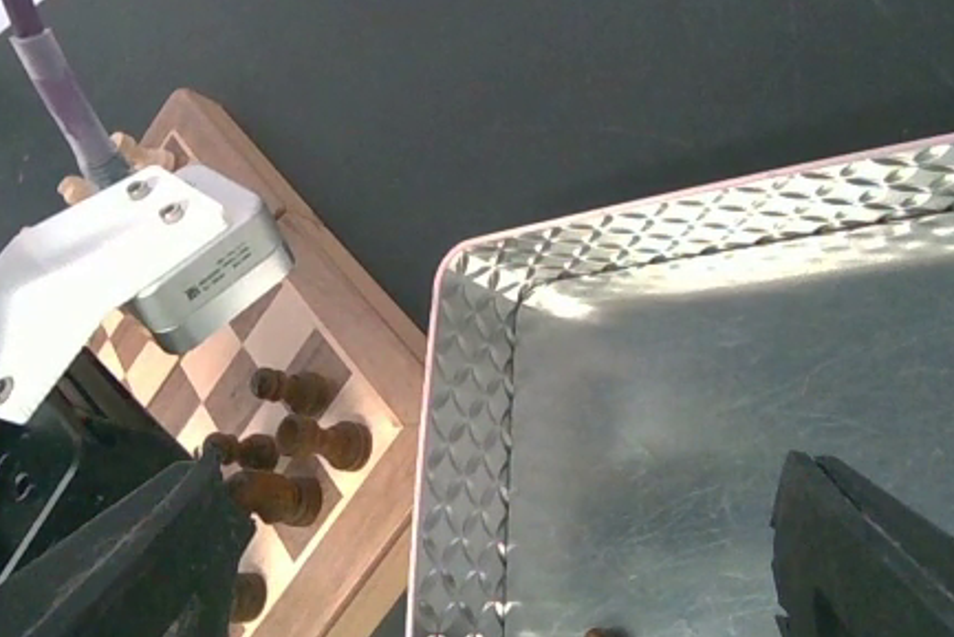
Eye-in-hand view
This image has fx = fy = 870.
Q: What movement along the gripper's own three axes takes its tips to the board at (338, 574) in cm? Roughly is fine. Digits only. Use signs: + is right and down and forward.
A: -5, 16, 13
